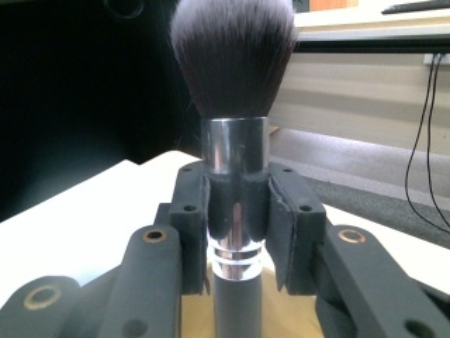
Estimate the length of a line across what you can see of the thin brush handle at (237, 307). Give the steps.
Actual span: about 1.4 cm
Edge pixels: (215, 307), (260, 307)
Span in the image = 260 - 215 = 45 px
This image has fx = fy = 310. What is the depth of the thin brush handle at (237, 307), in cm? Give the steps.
Depth = focal length * actual span / span in the image = 310 * 1.4 / 45 = 9.6 cm
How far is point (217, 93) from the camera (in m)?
0.070
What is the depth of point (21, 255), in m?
0.370
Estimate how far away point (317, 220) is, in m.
0.073
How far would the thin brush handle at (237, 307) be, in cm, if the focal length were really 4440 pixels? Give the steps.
Depth = focal length * actual span / span in the image = 4440 * 1.4 / 45 = 138.1 cm
